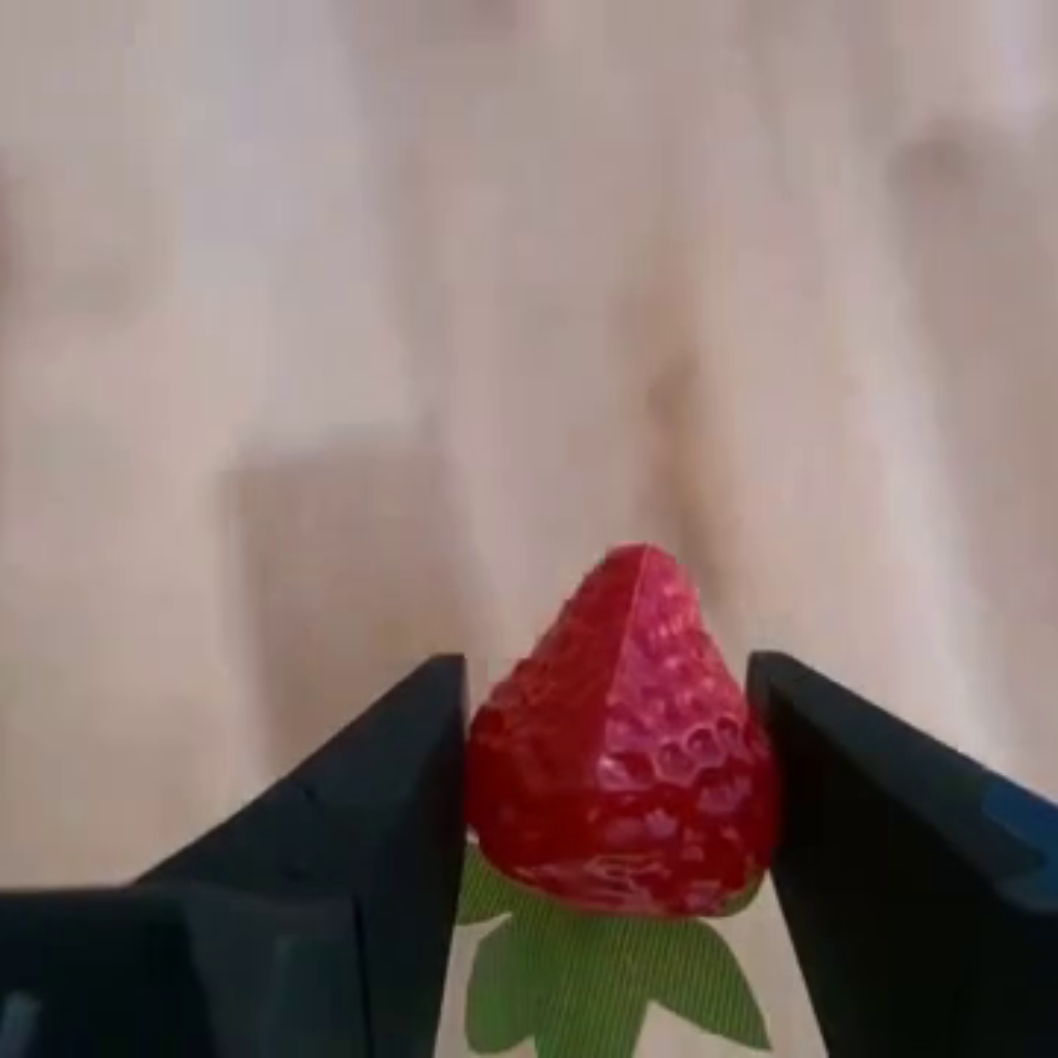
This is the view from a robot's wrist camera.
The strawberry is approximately 1.1 inches in width.
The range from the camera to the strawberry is 3.3 inches.
